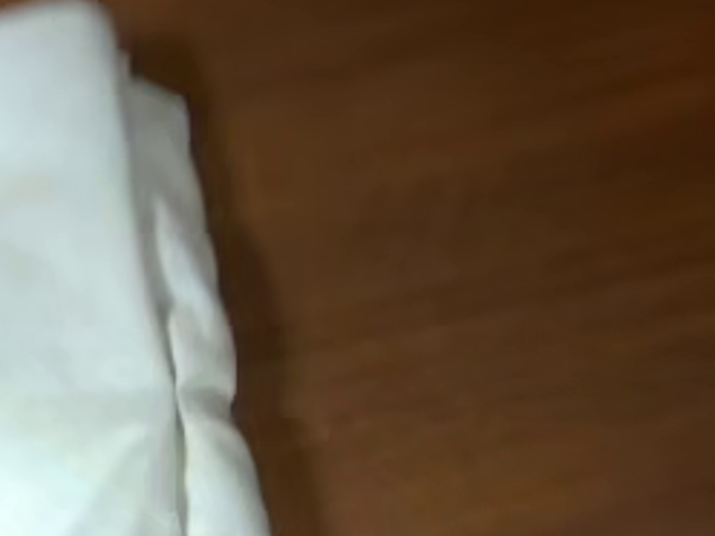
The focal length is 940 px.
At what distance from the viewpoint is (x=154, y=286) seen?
335 millimetres

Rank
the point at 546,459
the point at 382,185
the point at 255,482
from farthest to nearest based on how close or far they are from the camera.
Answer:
the point at 382,185 → the point at 546,459 → the point at 255,482

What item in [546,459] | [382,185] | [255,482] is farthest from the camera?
[382,185]

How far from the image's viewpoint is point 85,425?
309 mm

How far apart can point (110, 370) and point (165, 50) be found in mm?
163

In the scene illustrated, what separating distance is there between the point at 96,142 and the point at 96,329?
2.96 inches

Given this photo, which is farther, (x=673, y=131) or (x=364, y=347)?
(x=673, y=131)

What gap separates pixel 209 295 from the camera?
13.47 inches

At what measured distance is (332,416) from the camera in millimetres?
355

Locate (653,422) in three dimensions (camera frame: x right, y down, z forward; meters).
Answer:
(0.101, 0.055, 0.360)

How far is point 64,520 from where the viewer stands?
11.64 inches

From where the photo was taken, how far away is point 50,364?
315 mm

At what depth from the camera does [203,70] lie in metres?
0.408

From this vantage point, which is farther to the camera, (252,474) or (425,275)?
(425,275)

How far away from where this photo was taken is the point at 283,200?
0.387 metres

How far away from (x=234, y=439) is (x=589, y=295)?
145mm

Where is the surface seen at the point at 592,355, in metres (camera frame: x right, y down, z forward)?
(0.083, 0.032, 0.368)

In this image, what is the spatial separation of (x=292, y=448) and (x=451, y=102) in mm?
158

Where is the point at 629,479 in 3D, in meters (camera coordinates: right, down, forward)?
(0.091, 0.074, 0.352)

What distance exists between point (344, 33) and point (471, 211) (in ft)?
0.323

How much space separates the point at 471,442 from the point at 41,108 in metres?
0.204

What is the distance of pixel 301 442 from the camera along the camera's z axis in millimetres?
351

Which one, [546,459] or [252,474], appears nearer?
[252,474]
